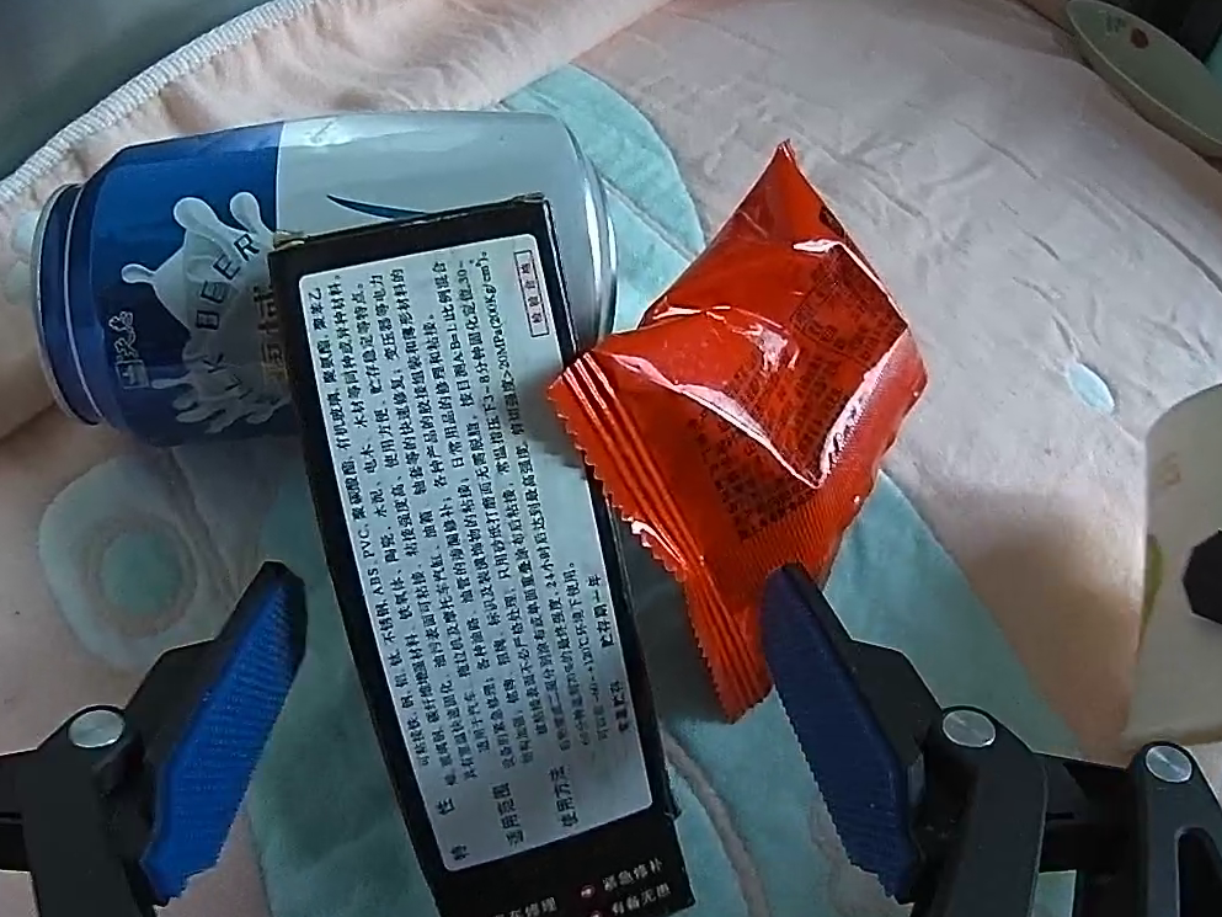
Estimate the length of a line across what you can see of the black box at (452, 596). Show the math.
Real size ≈ 4.1 cm
Opposite edges: (344, 620), (618, 561)
Size in the image = sqrt((618 - 344)^2 + (620 - 561)^2) = 280 px
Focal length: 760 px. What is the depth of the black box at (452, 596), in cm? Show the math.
Distance = focal length * real size / size in the image = 760 * 4.1 / 280 = 11.1 cm
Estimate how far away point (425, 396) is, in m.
0.11
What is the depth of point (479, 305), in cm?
11.0
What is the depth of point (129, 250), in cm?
11.8
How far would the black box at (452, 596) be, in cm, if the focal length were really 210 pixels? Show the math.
Distance = focal length * real size / size in the image = 210 * 4.1 / 280 = 3.1 cm
